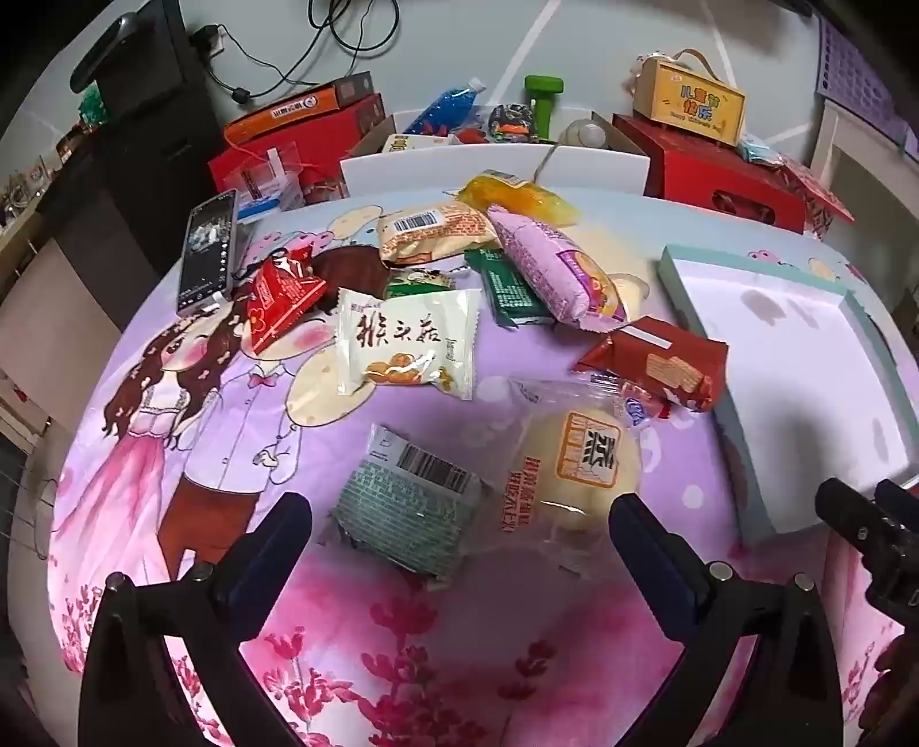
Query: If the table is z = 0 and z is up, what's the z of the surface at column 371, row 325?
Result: 3.0 centimeters
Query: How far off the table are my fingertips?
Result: 4.3 centimeters
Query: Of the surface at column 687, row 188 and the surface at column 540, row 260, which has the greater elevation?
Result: The surface at column 540, row 260
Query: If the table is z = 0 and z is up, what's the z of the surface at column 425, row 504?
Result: 2.5 centimeters
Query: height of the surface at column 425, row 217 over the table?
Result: 3.7 centimeters
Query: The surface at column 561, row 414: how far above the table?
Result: 4.1 centimeters
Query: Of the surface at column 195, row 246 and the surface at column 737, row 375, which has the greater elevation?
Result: The surface at column 195, row 246
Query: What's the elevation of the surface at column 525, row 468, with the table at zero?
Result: 3.9 centimeters
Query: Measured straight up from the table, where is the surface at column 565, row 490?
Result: 3.8 centimeters
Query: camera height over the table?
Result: 17.1 centimeters
